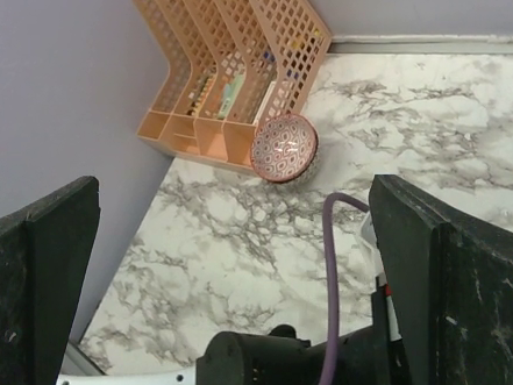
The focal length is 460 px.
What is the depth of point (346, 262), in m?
0.665
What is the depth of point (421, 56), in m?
0.772
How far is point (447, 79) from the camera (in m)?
0.720
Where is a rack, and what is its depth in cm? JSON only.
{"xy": [244, 42], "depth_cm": 84.7}
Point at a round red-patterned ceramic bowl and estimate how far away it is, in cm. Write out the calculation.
Location: (285, 143)
Edges: (271, 182), (296, 115)
Apparent size = √((296 − 271)² + (182 − 115)²) = 72 px
Real size ≈ 11.6 cm
Distance = focal length × real size ÷ apparent size = 460 × 11.6 ÷ 72 = 74.1 cm
